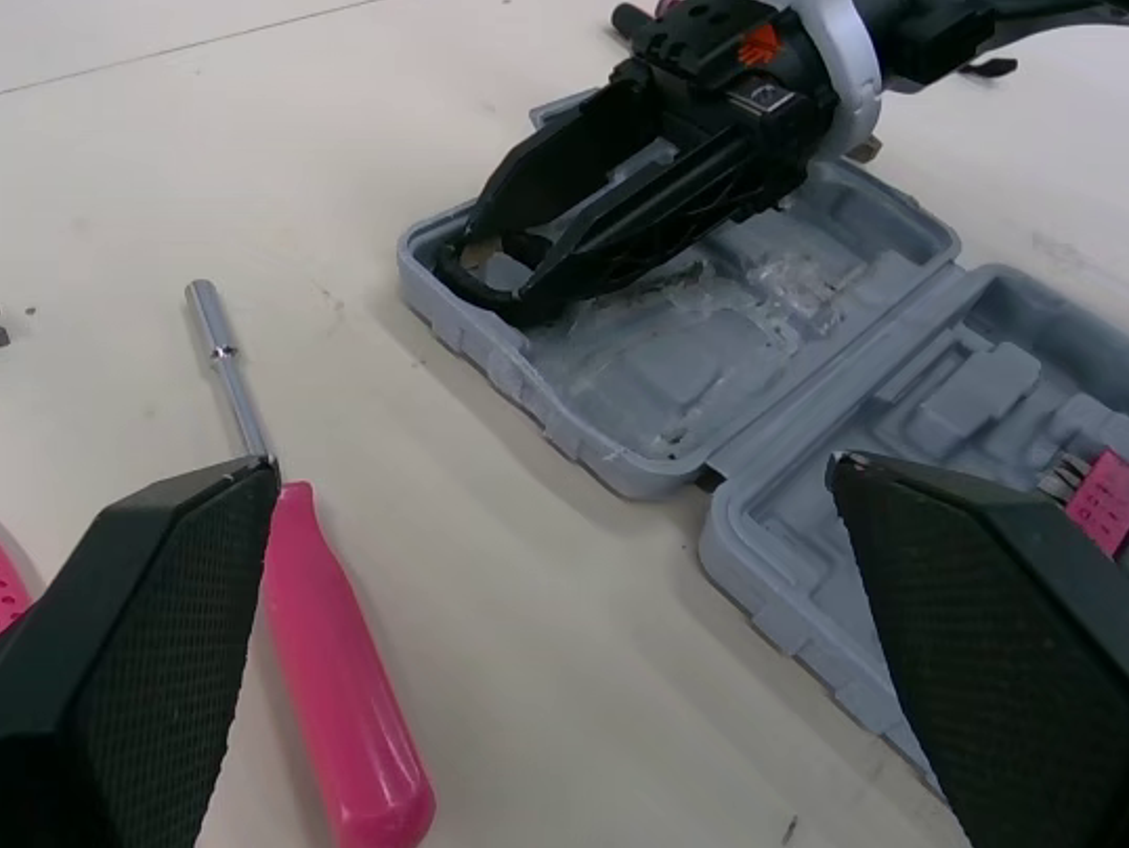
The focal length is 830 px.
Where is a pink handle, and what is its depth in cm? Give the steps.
Location: (376, 790)
Edges: (290, 690), (379, 658)
Size in the image = √((379 − 290)² + (690 − 658)²) = 95 px
True size ≈ 1.9 cm
Distance = focal length × true size / size in the image = 830 × 1.9 / 95 = 16.6 cm
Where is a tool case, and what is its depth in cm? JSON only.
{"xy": [819, 328], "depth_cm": 28.5}
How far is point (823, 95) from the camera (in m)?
0.229
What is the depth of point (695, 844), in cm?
17.8
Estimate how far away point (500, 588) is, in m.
0.212
